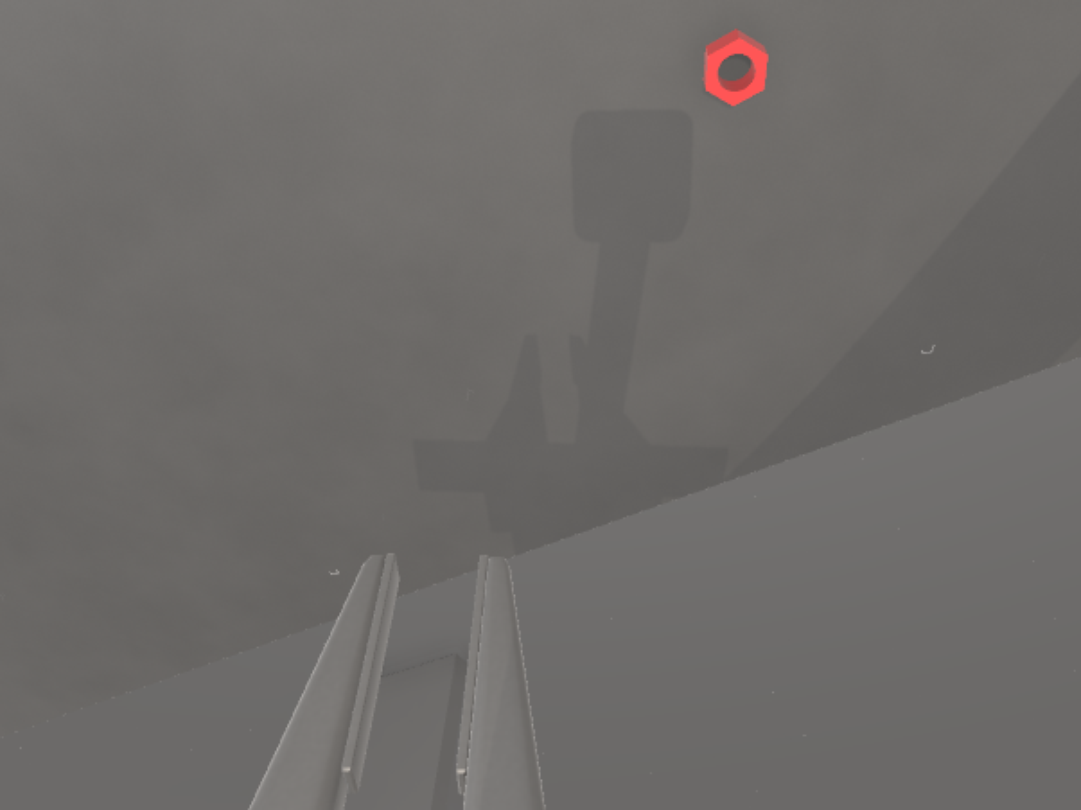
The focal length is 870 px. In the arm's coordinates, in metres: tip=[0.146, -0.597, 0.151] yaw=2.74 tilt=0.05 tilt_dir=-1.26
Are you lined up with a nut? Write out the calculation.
Nut: at (747, 81)
Spot straight below the gripper: (535, 81)
Gap right in the picture ~ 0.059 m
Gap up in the picture ~ 0.003 m
Picture right, in the arm's axes = (cos(yaw), sin(yaw)) = (cos(2.74), sin(2.74)) = (-0.920, 0.391)
Picture up, in the arm's axes = (-sin(yaw), cos(yaw)) = (-0.391, -0.920)
Move = gap right * picture right + gap up * picture up = 0.059 * (-0.920, 0.391) + 0.003 * (-0.391, -0.920) = (-0.055, 0.020) m
Goal = tip + move = (0.146, -0.597) + (-0.055, 0.020) = (0.091, -0.577) m
Length of the move = sqrt((-0.055)**2 + 0.020**2) = 0.059 m
Lined up (within 0.02 m)? 0.059 >= 0.02, so no
